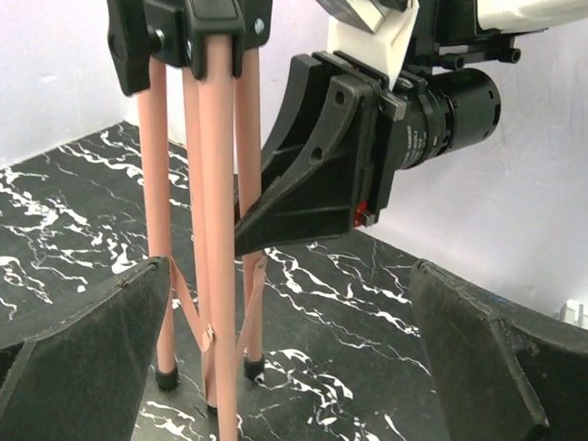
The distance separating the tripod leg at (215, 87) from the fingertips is 7.1 cm.
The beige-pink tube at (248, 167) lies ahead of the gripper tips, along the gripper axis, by 8.4 cm.
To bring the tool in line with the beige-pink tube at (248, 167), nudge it left.
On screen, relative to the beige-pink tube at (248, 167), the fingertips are lower.
